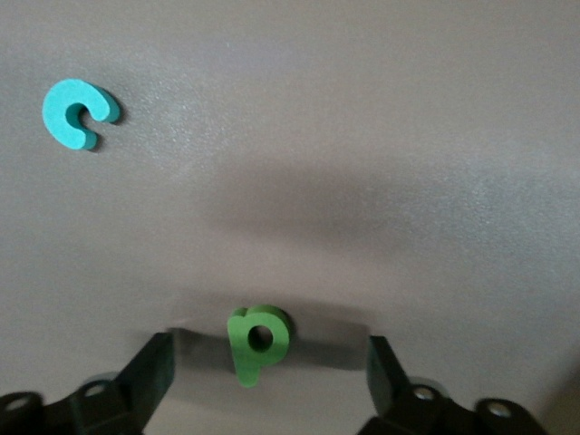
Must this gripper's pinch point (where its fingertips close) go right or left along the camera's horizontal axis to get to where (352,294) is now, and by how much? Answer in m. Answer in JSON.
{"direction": "right", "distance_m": 0.036}

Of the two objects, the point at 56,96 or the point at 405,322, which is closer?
the point at 56,96

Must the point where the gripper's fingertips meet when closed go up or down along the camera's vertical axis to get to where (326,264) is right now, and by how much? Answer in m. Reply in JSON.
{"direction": "up", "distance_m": 0.045}

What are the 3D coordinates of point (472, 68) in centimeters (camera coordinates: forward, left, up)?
(13.3, -6.8, 5.8)

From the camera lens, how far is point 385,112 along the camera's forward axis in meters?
0.135

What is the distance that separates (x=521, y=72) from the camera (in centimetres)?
13.3

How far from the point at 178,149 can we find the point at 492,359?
161 millimetres

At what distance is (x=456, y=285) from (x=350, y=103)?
3.44 inches

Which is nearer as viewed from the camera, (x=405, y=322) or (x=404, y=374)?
(x=404, y=374)

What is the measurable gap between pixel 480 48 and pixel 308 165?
78mm

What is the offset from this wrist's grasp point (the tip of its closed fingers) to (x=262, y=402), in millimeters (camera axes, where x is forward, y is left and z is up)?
(-7, 3, -19)

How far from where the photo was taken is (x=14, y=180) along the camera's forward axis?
5.50 inches

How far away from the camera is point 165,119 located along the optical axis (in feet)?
0.445

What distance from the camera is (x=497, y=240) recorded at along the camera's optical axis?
144mm

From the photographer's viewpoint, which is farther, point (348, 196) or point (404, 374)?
point (348, 196)

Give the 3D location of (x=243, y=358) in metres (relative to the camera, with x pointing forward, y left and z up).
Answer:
(0.145, 0.021, -0.057)

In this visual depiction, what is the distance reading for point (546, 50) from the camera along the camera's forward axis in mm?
132

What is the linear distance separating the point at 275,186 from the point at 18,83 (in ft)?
0.346

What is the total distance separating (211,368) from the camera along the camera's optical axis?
6.07 inches

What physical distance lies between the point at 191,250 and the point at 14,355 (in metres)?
0.093

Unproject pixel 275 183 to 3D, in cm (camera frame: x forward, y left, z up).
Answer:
(14.0, 0.7, 1.5)

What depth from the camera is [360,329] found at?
15.1cm

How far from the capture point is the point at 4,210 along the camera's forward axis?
0.465 feet

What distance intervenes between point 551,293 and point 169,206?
0.164 metres

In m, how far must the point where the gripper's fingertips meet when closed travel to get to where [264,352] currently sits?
0.021
